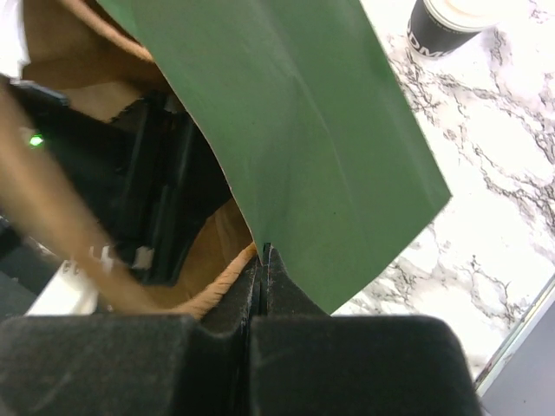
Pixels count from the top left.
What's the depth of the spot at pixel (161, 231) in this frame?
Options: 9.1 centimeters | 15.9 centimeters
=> 15.9 centimeters
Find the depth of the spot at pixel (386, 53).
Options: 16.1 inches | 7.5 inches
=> 16.1 inches
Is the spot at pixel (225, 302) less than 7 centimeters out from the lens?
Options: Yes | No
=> No
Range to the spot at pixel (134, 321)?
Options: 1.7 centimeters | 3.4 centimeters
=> 3.4 centimeters
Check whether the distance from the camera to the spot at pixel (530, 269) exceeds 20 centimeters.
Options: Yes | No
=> Yes
